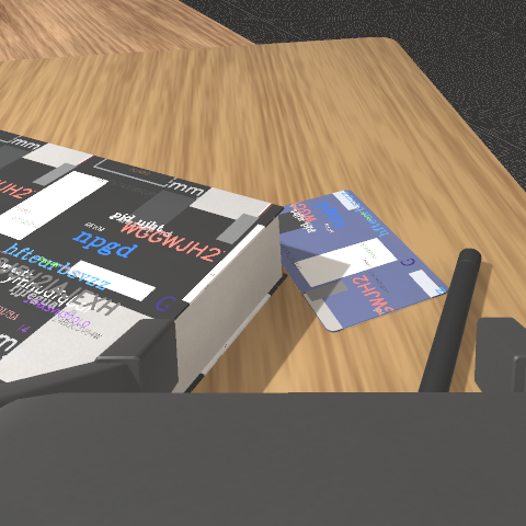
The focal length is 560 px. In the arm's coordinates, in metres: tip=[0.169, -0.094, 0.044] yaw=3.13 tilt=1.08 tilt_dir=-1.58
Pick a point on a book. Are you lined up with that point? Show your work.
Book: at (38, 271)
Spot straight below the gripper: (325, 432)
Error right in the image ≈ -0.093 m
Error up in the image ≈ 0.037 m
Image right, in the arm's axes = (cos(yaw), sin(yaw)) = (cos(3.13), sin(3.13)) = (-1.000, 0.012)
Image up, in the arm's axes = (-sin(yaw), cos(yaw)) = (-0.012, -1.000)
Move = error right × image right + error up × image up = -0.093 × (-1.000, 0.012) + 0.037 × (-0.012, -1.000) = (0.093, -0.038) m
New position = tip + move = (0.169, -0.094) + (0.093, -0.038) = (0.262, -0.132) m
Length of the move = √(0.093² + (-0.038)²) = 0.100 m
Lined up (within 0.02 m)? 0.100 ≥ 0.02, so no
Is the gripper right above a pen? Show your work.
Pen: at (452, 324)
Spot straight below the gripper: (325, 432)
Error right in the image ≈ 0.045 m
Error up in the image ≈ 0.038 m
Image right, in the arm's axes = (cos(yaw), sin(yaw)) = (cos(3.13), sin(3.13)) = (-1.000, 0.012)
Image up, in the arm's axes = (-sin(yaw), cos(yaw)) = (-0.012, -1.000)
Move = error right × image right + error up × image up = 0.045 × (-1.000, 0.012) + 0.038 × (-0.012, -1.000) = (-0.045, -0.037) m
New position = tip + move = (0.169, -0.094) + (-0.045, -0.037) = (0.124, -0.131) m
Length of the move = √((-0.045)² + (-0.037)²) = 0.058 m
Lined up (within 0.02 m)? 0.058 ≥ 0.02, so no
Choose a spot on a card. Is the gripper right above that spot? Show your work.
Card: at (350, 261)
Spot straight below the gripper: (325, 432)
Error right in the image ≈ 0.011 m
Error up in the image ≈ 0.083 m
Image right, in the arm's axes = (cos(yaw), sin(yaw)) = (cos(3.13), sin(3.13)) = (-1.000, 0.012)
Image up, in the arm's axes = (-sin(yaw), cos(yaw)) = (-0.012, -1.000)
Move = error right × image right + error up × image up = 0.011 × (-1.000, 0.012) + 0.083 × (-0.012, -1.000) = (-0.012, -0.083) m
New position = tip + move = (0.169, -0.094) + (-0.012, -0.083) = (0.157, -0.177) m
Length of the move = √((-0.012)² + (-0.083)²) = 0.084 m
Lined up (within 0.02 m)? 0.084 ≥ 0.02, so no
